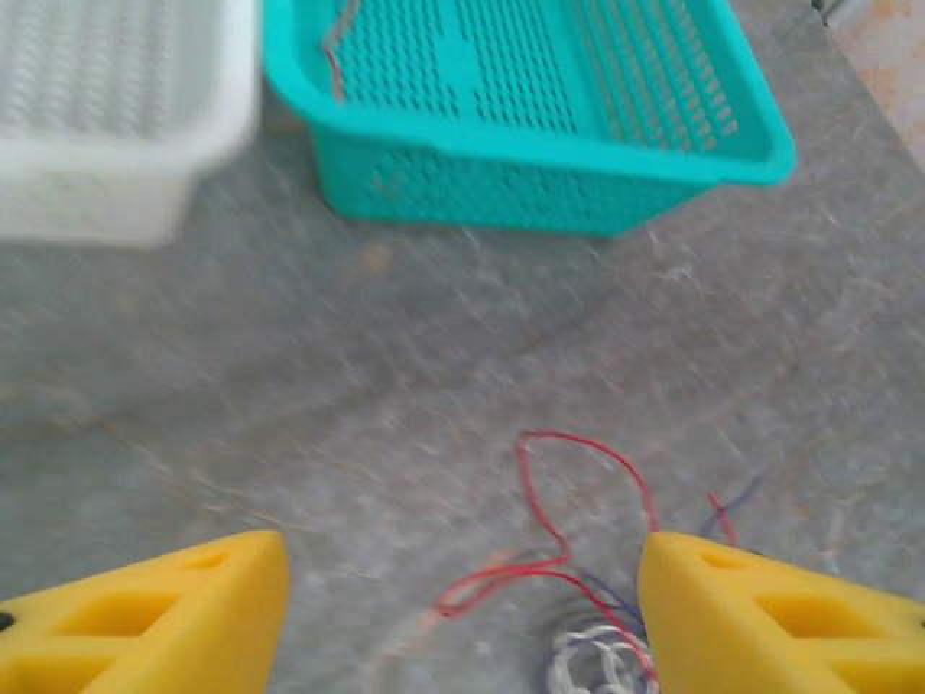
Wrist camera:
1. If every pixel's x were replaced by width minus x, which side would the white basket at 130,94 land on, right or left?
right
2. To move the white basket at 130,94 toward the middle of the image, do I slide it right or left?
right
